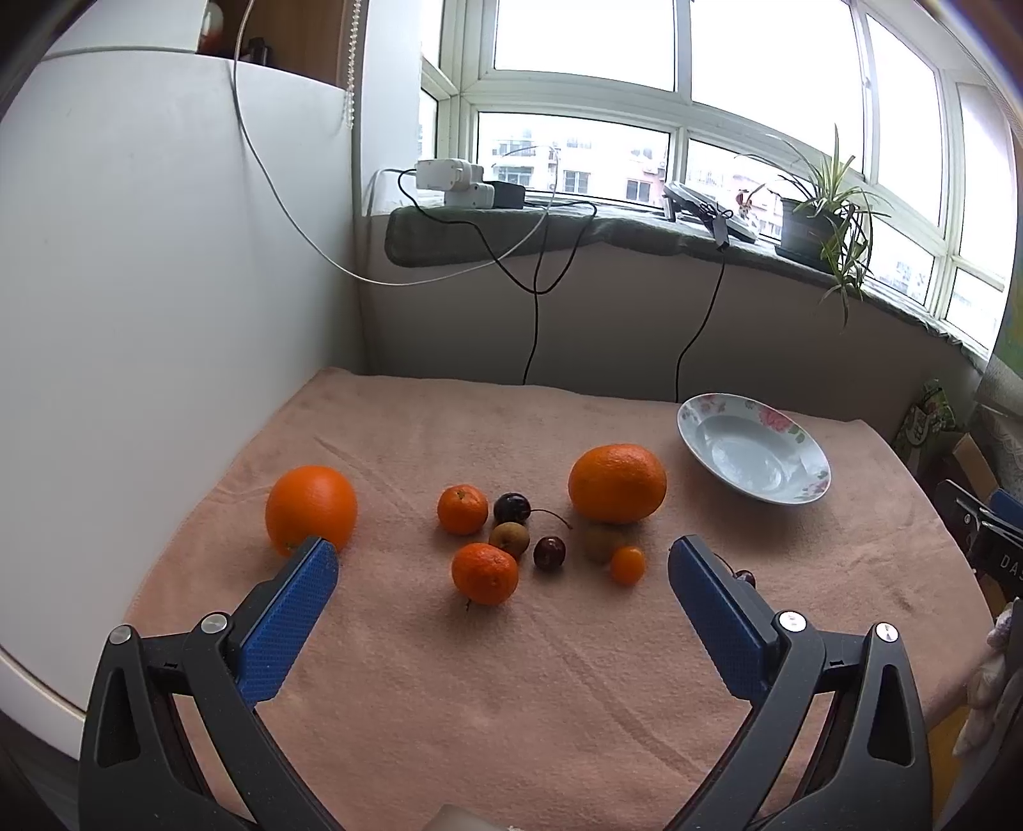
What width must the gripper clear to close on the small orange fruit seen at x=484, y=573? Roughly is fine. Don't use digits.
four centimetres
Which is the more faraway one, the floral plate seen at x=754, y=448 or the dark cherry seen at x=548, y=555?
the floral plate
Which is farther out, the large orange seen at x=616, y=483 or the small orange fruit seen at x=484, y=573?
the large orange
